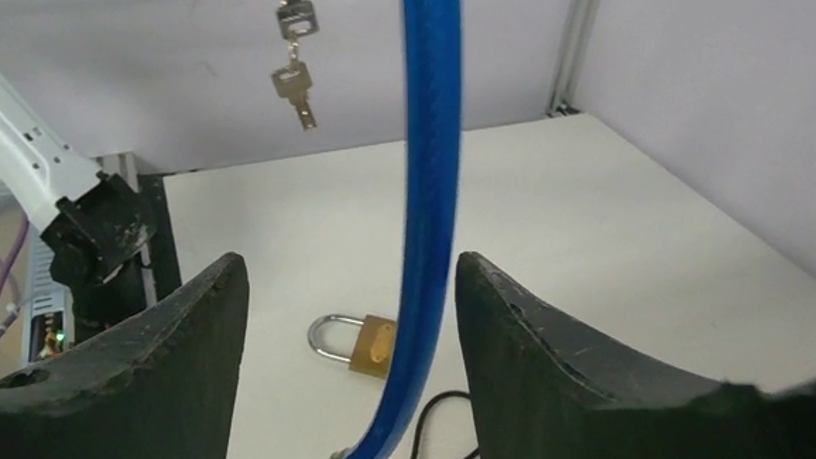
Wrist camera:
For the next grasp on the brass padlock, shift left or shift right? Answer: right
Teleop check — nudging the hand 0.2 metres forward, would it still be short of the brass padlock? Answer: nope
